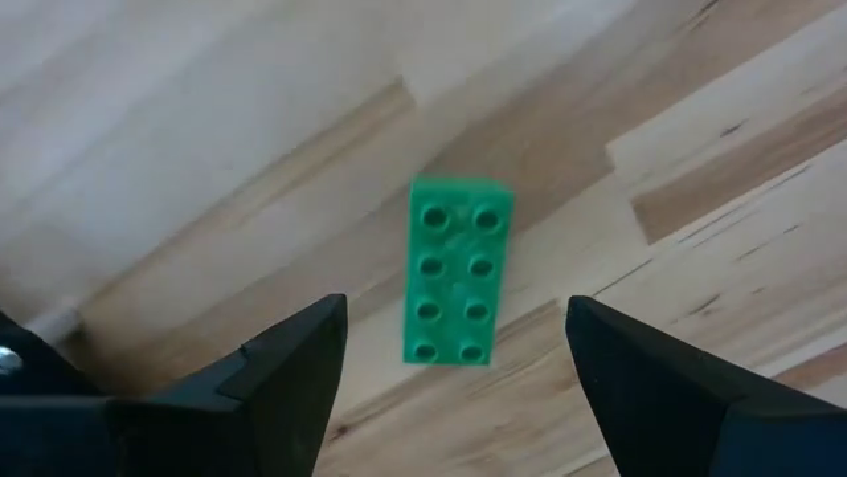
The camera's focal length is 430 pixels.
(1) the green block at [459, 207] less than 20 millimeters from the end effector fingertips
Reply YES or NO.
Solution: NO
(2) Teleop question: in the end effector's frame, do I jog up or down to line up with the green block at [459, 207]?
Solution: up
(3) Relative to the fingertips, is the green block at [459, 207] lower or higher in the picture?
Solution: higher
